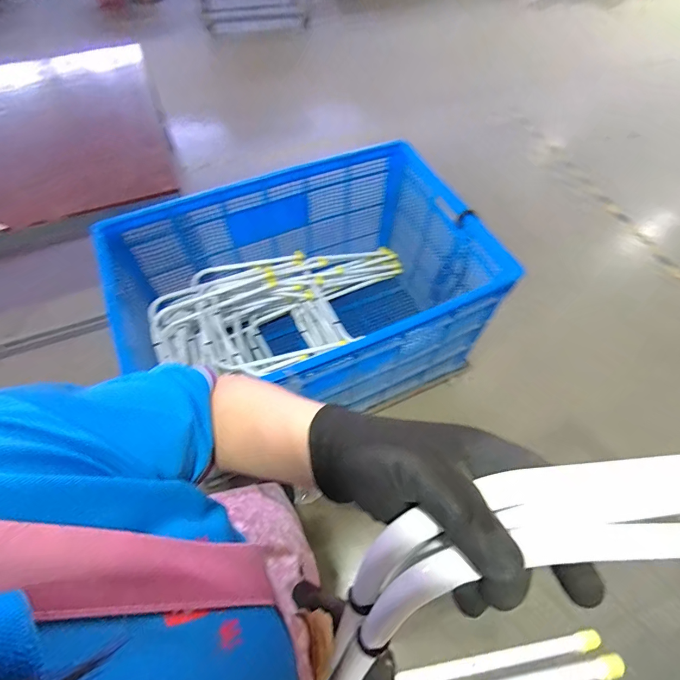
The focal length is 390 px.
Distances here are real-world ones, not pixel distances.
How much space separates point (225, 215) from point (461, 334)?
2.795 ft

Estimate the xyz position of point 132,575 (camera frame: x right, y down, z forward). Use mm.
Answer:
(-97, 111, 182)

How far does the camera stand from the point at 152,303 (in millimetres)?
1321

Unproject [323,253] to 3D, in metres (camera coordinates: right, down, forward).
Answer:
(-0.070, -0.363, 1.631)

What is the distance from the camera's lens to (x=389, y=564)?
207 millimetres

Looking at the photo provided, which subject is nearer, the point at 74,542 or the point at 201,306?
the point at 74,542

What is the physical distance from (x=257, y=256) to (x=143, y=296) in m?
0.431

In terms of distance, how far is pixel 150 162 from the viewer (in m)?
1.178

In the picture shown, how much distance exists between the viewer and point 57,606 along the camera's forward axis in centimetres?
15.7

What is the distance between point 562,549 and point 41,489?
0.245 m

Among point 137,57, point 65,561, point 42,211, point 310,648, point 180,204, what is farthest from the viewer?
point 137,57

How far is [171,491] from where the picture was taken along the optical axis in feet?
0.774

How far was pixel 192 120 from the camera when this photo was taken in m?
2.209

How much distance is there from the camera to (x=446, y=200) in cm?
130.8

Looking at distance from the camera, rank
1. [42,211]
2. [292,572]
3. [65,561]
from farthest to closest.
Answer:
[42,211] → [292,572] → [65,561]

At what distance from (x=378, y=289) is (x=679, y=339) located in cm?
150.3

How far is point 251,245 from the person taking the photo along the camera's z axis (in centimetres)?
143.1

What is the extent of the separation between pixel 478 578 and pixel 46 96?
6.977 ft

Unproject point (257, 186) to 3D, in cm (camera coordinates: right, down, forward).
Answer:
(-26.1, -48.4, 122.2)

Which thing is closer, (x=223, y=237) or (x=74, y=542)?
(x=74, y=542)

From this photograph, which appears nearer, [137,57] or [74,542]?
[74,542]

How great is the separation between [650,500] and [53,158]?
5.255ft

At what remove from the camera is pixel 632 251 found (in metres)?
2.031
